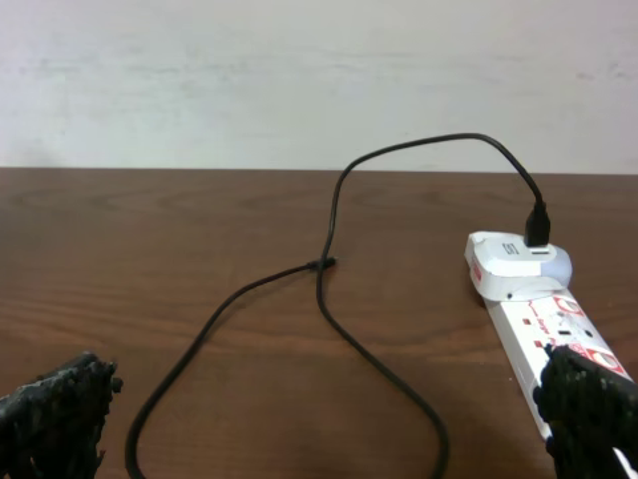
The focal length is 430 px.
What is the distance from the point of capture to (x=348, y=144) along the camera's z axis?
0.581 meters

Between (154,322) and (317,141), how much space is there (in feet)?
1.091

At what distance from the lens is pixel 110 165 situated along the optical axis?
2.066ft

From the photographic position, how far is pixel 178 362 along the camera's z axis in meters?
0.313

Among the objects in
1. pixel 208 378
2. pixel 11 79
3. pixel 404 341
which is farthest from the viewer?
pixel 11 79

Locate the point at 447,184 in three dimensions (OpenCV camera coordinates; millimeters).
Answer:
(165, -71, 553)

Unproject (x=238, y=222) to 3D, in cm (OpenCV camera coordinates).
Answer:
(-9.1, -1.9, 48.9)

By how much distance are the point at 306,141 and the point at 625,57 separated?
39.2 cm

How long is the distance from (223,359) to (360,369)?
101 mm

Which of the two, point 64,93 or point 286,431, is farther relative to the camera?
point 64,93

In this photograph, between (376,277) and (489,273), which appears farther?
(376,277)

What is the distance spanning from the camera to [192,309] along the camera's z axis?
367 millimetres

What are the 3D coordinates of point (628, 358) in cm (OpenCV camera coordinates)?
(21.8, 8.4, 30.3)

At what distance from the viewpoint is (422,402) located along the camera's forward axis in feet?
0.914

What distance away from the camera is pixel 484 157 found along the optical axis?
576 millimetres

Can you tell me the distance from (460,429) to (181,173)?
0.497 m

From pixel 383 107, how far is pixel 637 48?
0.295 m

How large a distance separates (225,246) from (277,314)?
0.121 metres

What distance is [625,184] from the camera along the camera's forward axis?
1.752 ft

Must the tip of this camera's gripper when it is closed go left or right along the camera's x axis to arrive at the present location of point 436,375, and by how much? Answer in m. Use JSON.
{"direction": "right", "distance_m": 0.082}

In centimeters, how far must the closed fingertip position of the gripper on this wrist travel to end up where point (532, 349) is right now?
24.1

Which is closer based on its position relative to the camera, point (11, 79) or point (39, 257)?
point (39, 257)

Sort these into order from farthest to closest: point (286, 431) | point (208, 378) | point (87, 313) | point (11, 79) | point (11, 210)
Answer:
1. point (11, 79)
2. point (11, 210)
3. point (87, 313)
4. point (208, 378)
5. point (286, 431)

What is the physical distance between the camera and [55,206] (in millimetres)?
541

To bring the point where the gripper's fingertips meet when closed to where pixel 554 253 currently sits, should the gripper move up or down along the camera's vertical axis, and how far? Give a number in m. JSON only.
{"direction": "up", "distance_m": 0.024}

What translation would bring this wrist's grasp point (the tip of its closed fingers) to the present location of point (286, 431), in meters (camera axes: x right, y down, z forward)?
(-0.019, 0.085, 0.172)

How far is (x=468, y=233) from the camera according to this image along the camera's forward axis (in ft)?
1.480
